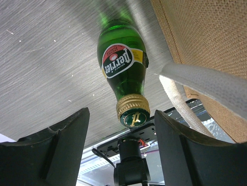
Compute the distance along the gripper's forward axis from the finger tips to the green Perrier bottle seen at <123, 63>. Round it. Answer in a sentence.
To be level with the green Perrier bottle seen at <123, 63>, the gripper must still advance 0.04 meters.
